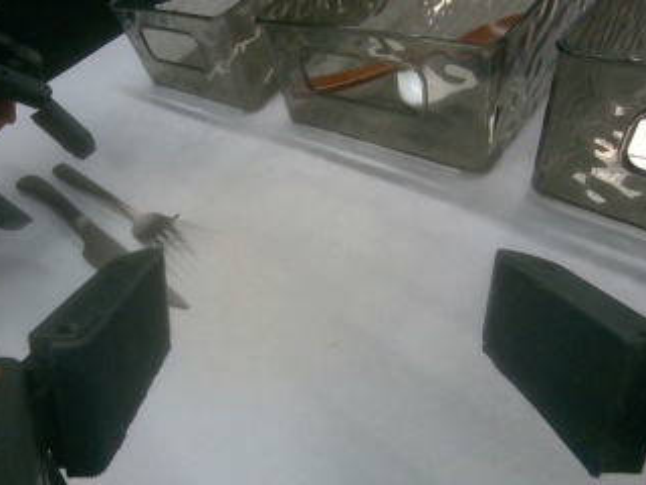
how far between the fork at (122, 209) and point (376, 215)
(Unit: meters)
around 0.178 m
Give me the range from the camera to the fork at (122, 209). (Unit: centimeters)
around 29.7 cm
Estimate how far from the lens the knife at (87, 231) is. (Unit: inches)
around 11.4 in
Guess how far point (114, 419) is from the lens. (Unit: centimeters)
around 6.9 cm
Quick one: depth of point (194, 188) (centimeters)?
around 29.5 cm
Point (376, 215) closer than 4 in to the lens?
no
